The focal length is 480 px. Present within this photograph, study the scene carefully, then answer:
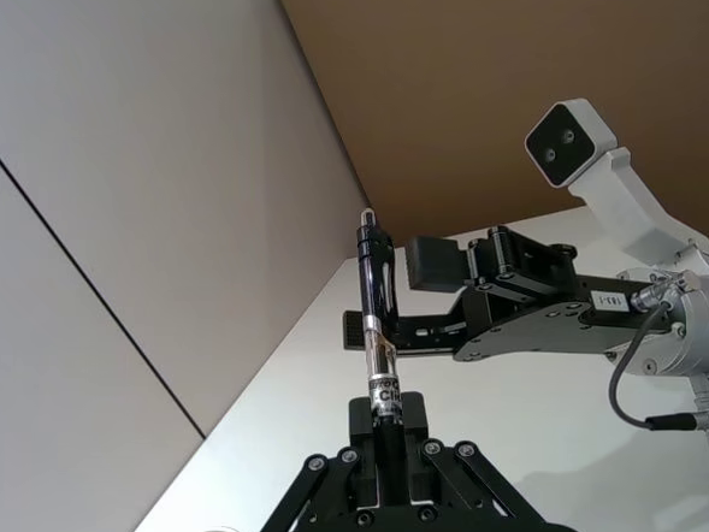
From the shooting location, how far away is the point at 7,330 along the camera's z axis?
41.2 cm

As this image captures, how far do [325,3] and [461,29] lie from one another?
8.12 inches

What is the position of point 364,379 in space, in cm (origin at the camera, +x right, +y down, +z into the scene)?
(1.1, 12.9, 54.4)

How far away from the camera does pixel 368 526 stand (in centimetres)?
11.2

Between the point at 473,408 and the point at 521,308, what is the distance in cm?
27.1

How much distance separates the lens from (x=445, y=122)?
72.8 cm

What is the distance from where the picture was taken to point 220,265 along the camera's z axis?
622 millimetres

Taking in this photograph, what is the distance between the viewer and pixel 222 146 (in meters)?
0.636

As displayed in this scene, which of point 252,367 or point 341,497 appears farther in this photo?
point 252,367

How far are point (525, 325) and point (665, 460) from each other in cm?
21.5

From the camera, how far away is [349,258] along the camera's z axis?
87.1cm

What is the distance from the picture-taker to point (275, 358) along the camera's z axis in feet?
2.189

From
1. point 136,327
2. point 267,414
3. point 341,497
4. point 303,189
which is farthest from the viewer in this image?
point 303,189

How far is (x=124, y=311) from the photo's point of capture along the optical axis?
0.503m

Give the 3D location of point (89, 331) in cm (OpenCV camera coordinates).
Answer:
(-25.8, 6.4, 46.9)

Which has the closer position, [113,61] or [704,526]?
[704,526]

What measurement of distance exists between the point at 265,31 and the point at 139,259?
0.413 metres

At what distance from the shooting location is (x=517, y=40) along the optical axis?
24.44 inches

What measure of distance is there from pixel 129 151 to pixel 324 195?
0.348 meters

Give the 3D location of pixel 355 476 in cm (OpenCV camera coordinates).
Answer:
(0.0, 6.5, 14.9)

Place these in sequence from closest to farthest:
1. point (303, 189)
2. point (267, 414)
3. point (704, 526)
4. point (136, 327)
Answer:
point (704, 526), point (136, 327), point (267, 414), point (303, 189)

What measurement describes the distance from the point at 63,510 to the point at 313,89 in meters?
0.662

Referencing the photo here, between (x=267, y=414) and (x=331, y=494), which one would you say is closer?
(x=331, y=494)
